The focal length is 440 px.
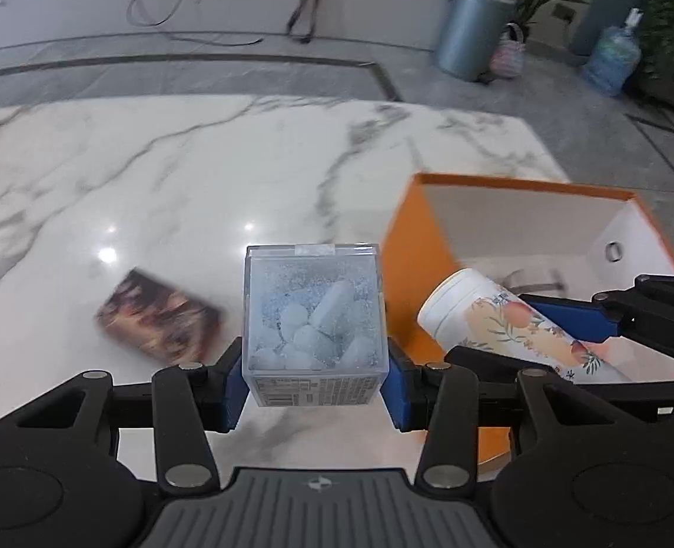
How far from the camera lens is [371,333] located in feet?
0.423

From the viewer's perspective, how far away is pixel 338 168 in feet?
1.624

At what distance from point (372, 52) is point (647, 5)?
191.1 cm

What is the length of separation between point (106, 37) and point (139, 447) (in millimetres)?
1644

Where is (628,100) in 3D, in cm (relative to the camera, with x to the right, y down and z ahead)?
(188.1, -106.0, 219.6)

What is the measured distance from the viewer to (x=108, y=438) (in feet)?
0.245

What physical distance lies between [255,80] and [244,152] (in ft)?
3.237

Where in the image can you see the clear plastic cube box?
[313,321]

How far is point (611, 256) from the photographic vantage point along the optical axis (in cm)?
45.3

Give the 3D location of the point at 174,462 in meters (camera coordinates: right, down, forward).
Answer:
(-0.026, 0.031, 0.064)

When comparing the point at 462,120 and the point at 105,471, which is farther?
the point at 462,120

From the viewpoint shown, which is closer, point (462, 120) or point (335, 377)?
point (335, 377)

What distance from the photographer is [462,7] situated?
1451 mm

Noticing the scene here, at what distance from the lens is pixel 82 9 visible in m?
1.212

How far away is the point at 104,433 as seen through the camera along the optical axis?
7.4 cm

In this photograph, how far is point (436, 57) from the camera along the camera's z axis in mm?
1669

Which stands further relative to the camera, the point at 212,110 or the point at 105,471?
the point at 212,110

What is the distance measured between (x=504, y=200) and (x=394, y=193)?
14.6 cm
